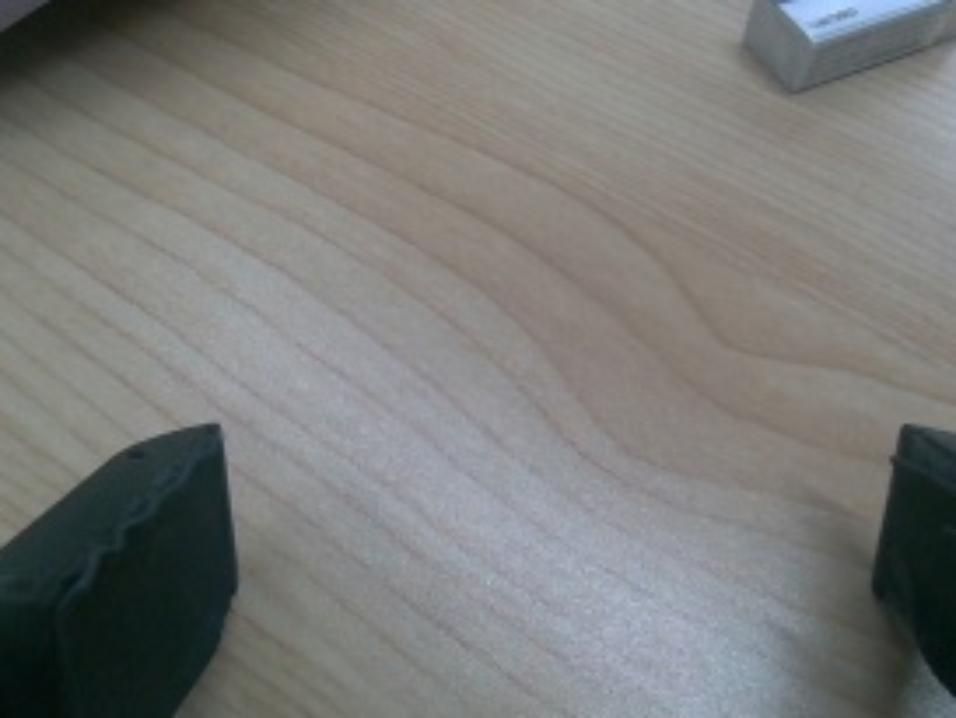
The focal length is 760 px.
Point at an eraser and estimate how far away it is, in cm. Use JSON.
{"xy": [856, 33], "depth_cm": 13.6}
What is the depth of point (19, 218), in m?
0.130
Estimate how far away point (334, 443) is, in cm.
10.9
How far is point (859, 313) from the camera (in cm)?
11.9
